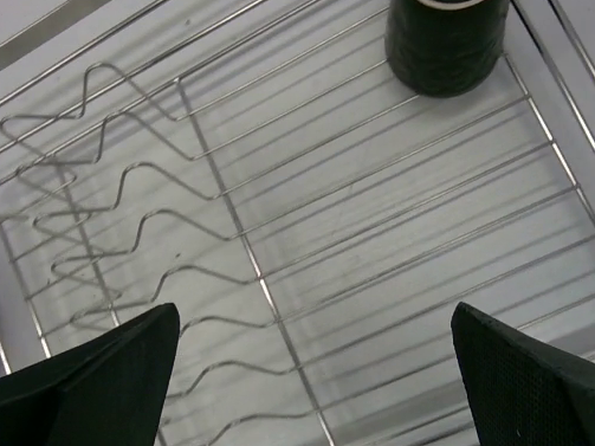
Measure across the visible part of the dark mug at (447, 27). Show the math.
Real span ≈ 5.9 cm
Edge pixels: (387, 27), (504, 27)
Span in pixels = 504 − 387 = 117 px
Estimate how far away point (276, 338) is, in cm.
31.7
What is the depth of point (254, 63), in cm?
32.9
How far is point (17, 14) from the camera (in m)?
0.371
